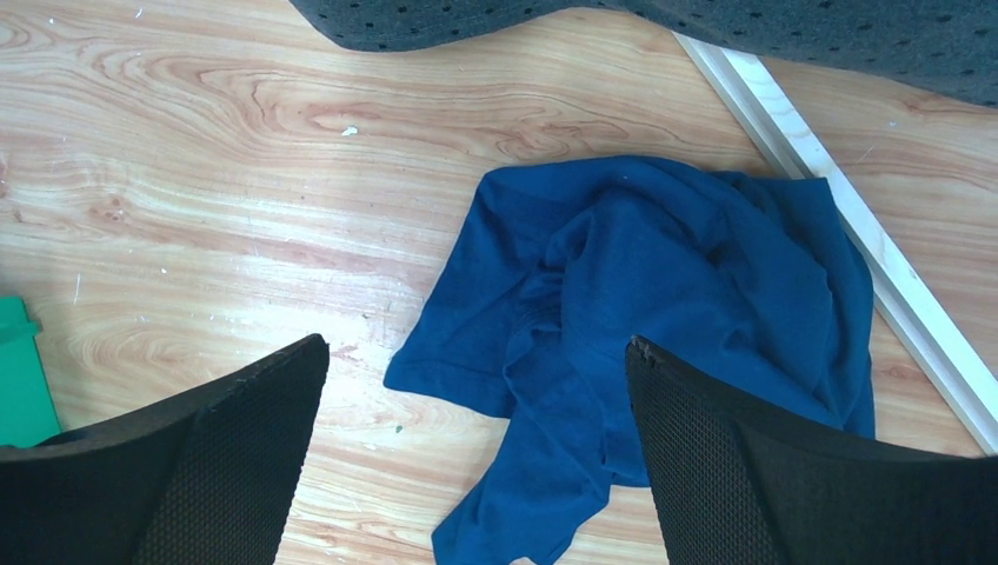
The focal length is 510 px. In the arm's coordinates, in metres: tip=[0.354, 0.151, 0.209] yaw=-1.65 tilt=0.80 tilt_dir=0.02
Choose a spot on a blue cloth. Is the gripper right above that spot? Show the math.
Blue cloth: at (614, 247)
Going straight down, the gripper lands at: (513, 290)
Offset right in the image: about 0.056 m
Offset up in the image: about 0.028 m
Image right, in the arm's axes = (cos(yaw), sin(yaw)) = (cos(-1.65), sin(-1.65)) = (-0.079, -0.997)
Image up, in the arm's axes = (-sin(yaw), cos(yaw)) = (0.997, -0.079)
Move = offset right * image right + offset up * image up = 0.056 * (-0.079, -0.997) + 0.028 * (0.997, -0.079) = (0.023, -0.058) m
New position = tip + move = (0.354, 0.151) + (0.023, -0.058) = (0.377, 0.093) m
Length of the move = sqrt(0.023^2 + (-0.058)^2) = 0.062 m
Lined up (within 0.02 m)? 0.062 >= 0.02, so no
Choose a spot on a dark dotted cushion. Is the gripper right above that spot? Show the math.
Dark dotted cushion: at (919, 41)
Going straight down, the gripper lands at: (513, 290)
Offset right in the image: about 0.166 m
Offset up in the image: about 0.109 m
Image right, in the arm's axes = (cos(yaw), sin(yaw)) = (cos(-1.65), sin(-1.65)) = (-0.079, -0.997)
Image up, in the arm's axes = (-sin(yaw), cos(yaw)) = (0.997, -0.079)
Move = offset right * image right + offset up * image up = 0.166 * (-0.079, -0.997) + 0.109 * (0.997, -0.079) = (0.096, -0.174) m
New position = tip + move = (0.354, 0.151) + (0.096, -0.174) = (0.450, -0.023) m
Length of the move = sqrt(0.096^2 + (-0.174)^2) = 0.199 m
Lined up (within 0.02 m)? 0.199 >= 0.02, so no
